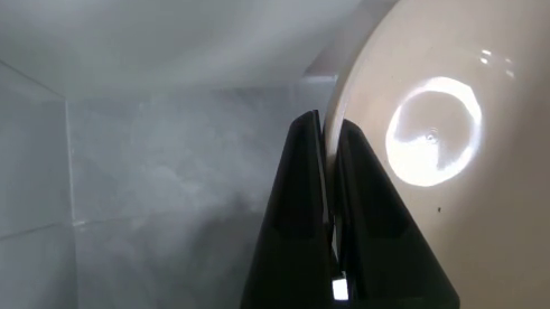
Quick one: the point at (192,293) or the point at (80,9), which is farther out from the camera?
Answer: point at (192,293)
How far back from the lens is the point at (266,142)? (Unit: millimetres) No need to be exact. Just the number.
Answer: 791
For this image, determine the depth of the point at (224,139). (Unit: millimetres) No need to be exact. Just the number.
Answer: 774
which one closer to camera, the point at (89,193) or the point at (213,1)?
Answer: point at (213,1)
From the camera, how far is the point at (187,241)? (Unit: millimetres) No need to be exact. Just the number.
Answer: 748
